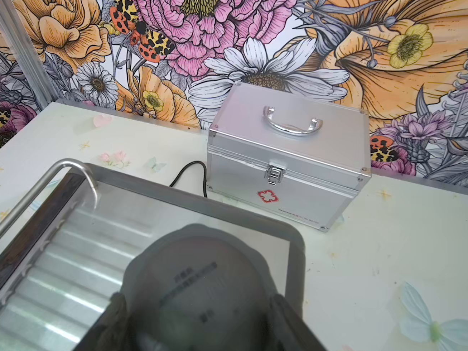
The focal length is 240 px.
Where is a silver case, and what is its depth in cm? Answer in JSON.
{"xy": [322, 162], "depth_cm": 37.3}
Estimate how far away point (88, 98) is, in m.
0.721
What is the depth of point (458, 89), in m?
0.429
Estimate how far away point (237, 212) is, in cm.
18.7
